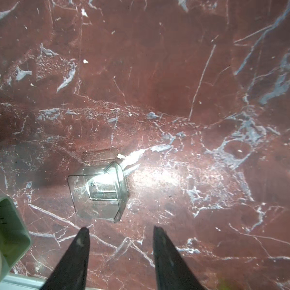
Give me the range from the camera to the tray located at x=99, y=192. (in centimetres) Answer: 19.9 centimetres
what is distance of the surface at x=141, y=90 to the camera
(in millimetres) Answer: 161 millimetres
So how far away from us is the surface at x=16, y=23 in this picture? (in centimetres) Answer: 15.9 centimetres
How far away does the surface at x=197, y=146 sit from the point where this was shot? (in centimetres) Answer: 16.8 centimetres
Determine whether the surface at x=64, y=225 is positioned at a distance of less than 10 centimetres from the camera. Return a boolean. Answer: false
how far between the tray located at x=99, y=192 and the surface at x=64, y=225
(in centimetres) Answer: 8.5 centimetres
